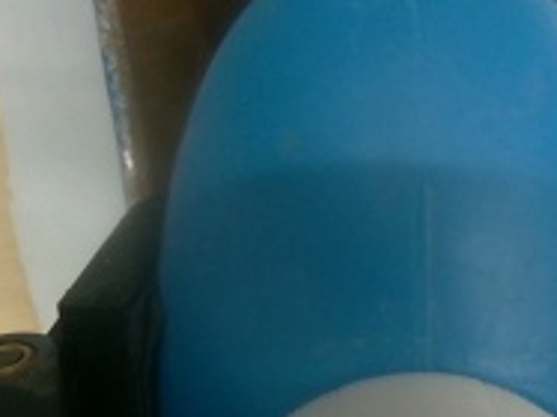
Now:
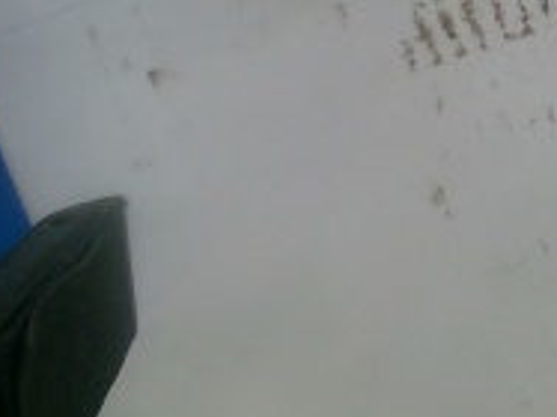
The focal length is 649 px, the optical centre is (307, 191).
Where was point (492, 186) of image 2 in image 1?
out of view
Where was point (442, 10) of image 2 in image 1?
out of view
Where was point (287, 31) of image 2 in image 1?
out of view
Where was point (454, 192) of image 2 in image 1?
out of view
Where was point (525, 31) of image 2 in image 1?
out of view
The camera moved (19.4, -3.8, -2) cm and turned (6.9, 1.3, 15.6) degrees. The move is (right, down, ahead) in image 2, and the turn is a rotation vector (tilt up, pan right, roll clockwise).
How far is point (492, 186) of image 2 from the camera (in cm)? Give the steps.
Same point in image 1: out of view, so can't triangulate
Depth: about 31.1 cm
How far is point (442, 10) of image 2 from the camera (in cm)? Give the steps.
Same point in image 1: out of view, so can't triangulate
Depth: about 29.3 cm
